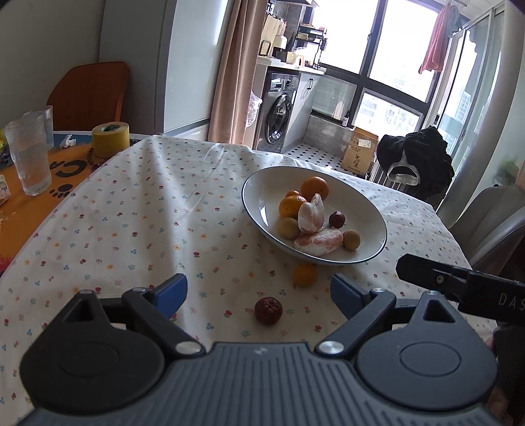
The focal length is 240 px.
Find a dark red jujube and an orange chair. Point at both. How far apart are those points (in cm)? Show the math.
Dark red jujube: pixel (268, 310), depth: about 20.7 cm
Orange chair: pixel (89, 95), depth: about 75.5 cm
Difference across the image: about 96.0 cm
Depth difference = 75.5 - 20.7 = 54.8 cm
Total distance = sqrt(difference across the image^2 + depth difference^2) = sqrt(96.0^2 + 54.8^2) = 110.5 cm
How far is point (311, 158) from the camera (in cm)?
249.4
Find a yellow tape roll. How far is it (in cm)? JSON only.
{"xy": [110, 139], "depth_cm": 37.9}
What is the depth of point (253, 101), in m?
1.349
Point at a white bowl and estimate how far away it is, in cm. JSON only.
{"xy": [367, 216], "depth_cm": 34.5}
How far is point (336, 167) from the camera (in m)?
2.429
